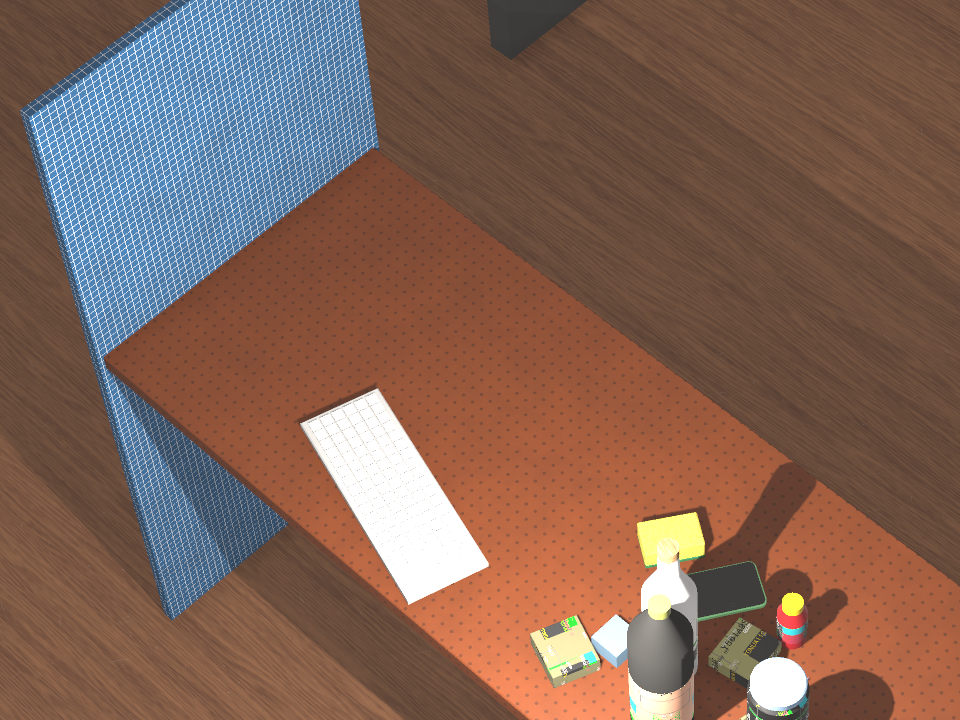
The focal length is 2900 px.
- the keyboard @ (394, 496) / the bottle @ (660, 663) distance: 0.61 meters
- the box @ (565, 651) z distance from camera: 4.04 meters
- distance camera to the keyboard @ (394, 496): 4.23 meters
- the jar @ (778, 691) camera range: 3.84 meters
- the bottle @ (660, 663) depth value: 3.79 meters
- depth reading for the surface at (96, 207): 4.21 meters
